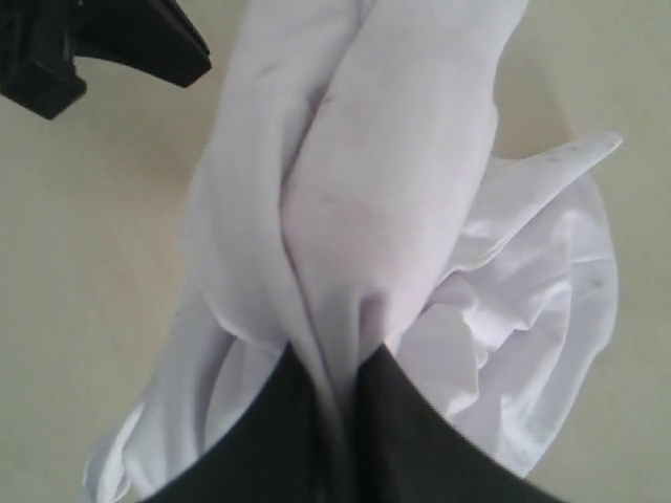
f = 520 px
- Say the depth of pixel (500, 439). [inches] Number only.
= 12.7
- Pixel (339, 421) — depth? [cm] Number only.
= 8.9
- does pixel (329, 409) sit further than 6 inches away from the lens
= no
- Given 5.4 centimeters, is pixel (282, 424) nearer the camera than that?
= no
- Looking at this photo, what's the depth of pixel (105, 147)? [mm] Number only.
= 373
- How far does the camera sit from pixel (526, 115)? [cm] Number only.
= 40.6
